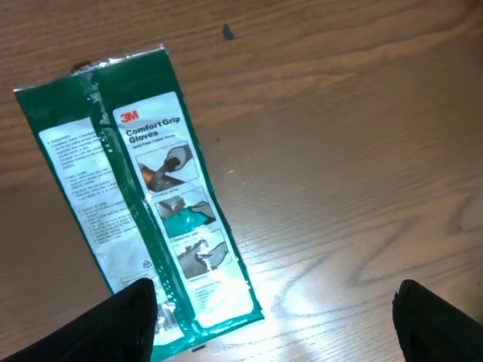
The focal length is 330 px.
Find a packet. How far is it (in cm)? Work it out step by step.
Position in the image: (108, 119)
Opposite edges: (79, 228), (209, 180)
Apparent span = sqrt((209 - 79)^2 + (228 - 180)^2) = 139 px
Actual span ≈ 13.3 cm
Depth = focal length * actual span / apparent span = 330 * 13.3 / 139 = 31.6 cm
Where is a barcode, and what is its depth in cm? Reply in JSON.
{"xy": [166, 322], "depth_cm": 33.9}
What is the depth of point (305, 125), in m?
0.348
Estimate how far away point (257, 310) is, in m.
0.362
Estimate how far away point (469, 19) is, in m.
0.363
